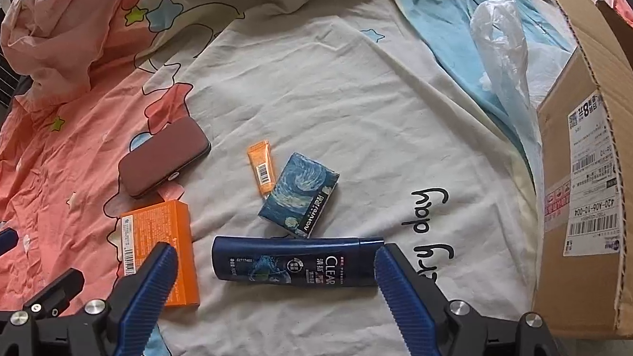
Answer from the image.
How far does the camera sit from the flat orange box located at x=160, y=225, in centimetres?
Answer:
26
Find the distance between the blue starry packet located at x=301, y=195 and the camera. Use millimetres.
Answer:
242
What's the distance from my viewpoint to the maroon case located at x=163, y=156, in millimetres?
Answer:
303
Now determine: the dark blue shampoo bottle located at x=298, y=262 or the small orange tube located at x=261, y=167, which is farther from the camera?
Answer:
small orange tube
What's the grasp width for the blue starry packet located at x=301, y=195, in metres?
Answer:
0.05
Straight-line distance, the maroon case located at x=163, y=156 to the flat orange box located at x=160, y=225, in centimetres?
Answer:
8
